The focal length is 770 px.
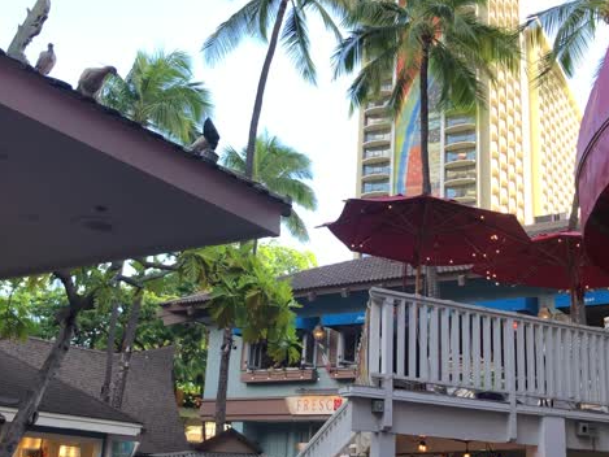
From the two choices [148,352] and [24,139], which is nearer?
[24,139]

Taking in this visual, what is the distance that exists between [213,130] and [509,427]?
5189 millimetres

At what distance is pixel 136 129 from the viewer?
443 centimetres

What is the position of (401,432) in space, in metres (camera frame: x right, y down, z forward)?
(1.02, 2.14, 8.07)

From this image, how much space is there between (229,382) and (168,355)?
22.3ft

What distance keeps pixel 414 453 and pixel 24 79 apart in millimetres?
8259

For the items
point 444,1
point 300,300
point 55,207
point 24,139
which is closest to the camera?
point 24,139

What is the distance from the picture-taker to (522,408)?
8.69 m

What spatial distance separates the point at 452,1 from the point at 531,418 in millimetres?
12388

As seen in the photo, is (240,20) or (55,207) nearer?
(55,207)

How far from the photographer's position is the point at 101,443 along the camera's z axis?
18.0 meters

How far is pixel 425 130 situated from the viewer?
18.3 metres

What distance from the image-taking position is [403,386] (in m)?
8.51

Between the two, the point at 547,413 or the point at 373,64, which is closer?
the point at 547,413

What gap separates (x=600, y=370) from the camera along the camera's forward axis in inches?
362

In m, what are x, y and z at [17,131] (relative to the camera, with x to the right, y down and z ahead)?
(-1.55, -0.52, 4.23)

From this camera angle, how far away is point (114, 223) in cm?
572

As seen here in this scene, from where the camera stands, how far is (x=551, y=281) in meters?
13.0

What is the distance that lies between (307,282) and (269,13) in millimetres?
7771

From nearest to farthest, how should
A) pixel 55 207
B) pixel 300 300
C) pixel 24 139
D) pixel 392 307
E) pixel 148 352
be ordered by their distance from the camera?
pixel 24 139
pixel 55 207
pixel 392 307
pixel 300 300
pixel 148 352

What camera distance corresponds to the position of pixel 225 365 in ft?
69.6

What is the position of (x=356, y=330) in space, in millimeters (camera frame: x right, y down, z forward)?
(1444, 2830, 21475)

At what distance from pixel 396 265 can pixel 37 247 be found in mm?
16587
